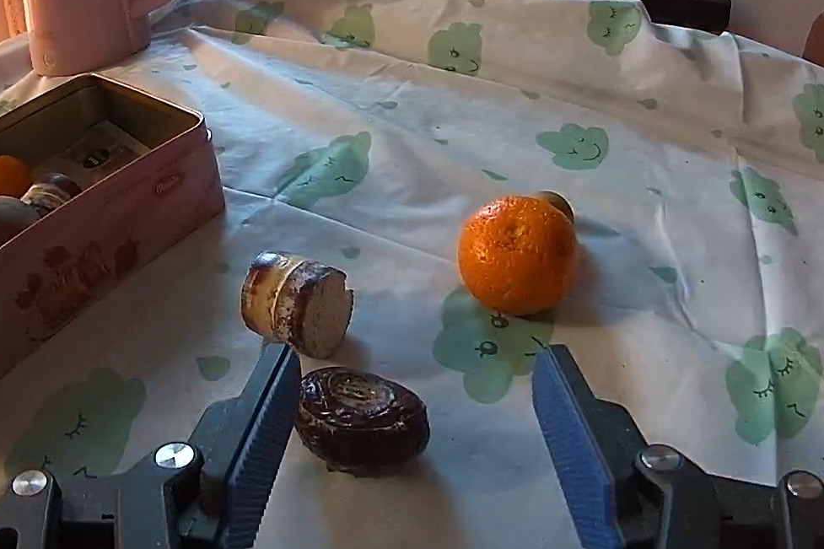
[request] After mirroring the image left-to-right, would the orange located at (518,255) sit to the right or left of the dark flat fruit located at (363,422)? Answer in JSON.
[reply] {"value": "left"}
[request] If the camera were centred on the orange located at (518,255) and should pan to centre the dark flat fruit located at (363,422), which pan direction would be an error, right or left? Answer in JSON.
[reply] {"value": "right"}
